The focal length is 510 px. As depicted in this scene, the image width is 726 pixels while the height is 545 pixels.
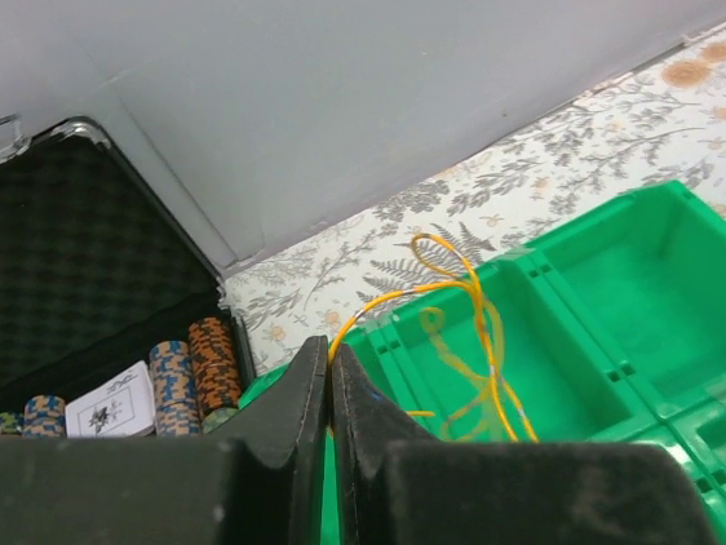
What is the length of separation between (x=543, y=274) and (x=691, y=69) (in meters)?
0.339

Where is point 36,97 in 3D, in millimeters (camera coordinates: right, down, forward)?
(-242, -130, 364)

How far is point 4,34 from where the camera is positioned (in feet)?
1.081

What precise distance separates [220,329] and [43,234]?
0.553ft

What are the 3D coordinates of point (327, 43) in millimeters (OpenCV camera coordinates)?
(-30, -189, 422)

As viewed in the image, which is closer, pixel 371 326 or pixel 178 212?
pixel 371 326

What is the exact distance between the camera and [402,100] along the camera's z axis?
491 millimetres

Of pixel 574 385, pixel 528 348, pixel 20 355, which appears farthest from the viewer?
pixel 20 355

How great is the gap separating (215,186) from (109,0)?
178 mm

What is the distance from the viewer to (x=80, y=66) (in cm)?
36.2

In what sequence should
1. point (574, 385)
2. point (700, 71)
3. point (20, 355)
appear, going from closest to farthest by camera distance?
point (574, 385) < point (20, 355) < point (700, 71)

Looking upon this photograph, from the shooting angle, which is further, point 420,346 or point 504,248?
point 504,248

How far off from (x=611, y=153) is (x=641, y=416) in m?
0.299

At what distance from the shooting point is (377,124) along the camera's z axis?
0.500m

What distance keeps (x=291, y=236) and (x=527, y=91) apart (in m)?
0.293

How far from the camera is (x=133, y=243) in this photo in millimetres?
433

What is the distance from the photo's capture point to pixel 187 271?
0.470 m

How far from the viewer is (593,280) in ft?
1.431

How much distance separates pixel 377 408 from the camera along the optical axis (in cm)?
9.2

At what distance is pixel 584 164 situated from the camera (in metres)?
0.509

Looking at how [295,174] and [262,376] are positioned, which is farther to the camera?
[295,174]

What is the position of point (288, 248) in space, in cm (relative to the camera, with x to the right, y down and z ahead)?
(-8.2, -2.6, 55.3)

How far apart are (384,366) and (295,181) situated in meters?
0.235
